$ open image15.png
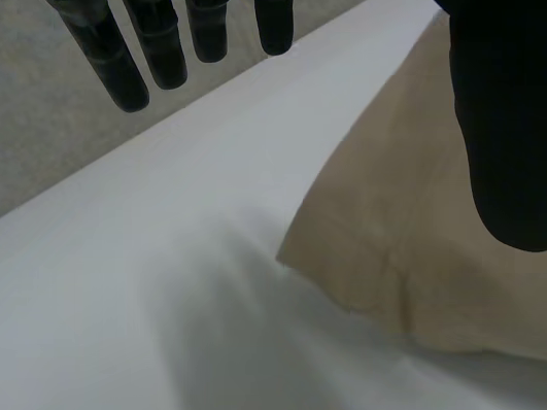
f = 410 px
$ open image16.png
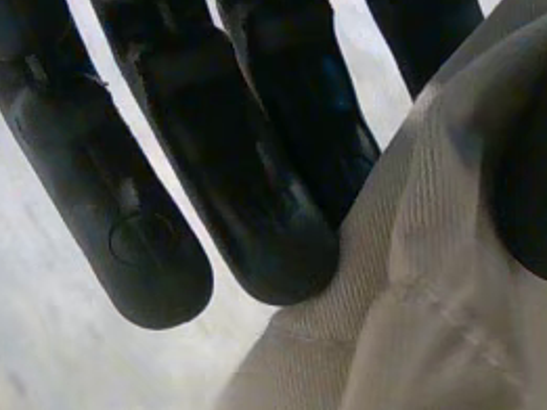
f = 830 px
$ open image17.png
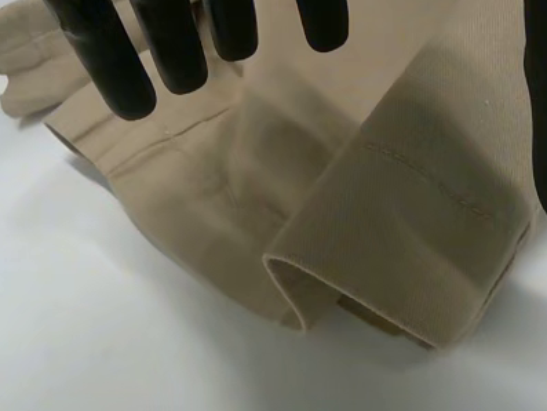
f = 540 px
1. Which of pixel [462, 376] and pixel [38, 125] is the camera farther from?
Farther: pixel [38, 125]
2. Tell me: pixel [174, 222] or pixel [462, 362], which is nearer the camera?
Pixel [462, 362] is closest.
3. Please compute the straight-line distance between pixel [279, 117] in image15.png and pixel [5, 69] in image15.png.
They're about 36 cm apart.
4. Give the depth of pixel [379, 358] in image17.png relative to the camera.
Somewhere near 16 cm.
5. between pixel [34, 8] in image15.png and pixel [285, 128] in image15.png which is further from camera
I'd go with pixel [34, 8] in image15.png.
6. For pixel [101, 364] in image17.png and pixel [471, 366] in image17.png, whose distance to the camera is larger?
Pixel [101, 364] in image17.png is further away.
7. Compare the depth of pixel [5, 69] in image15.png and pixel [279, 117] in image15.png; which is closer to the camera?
Pixel [279, 117] in image15.png.
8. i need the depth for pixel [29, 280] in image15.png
Estimated at 38 cm.
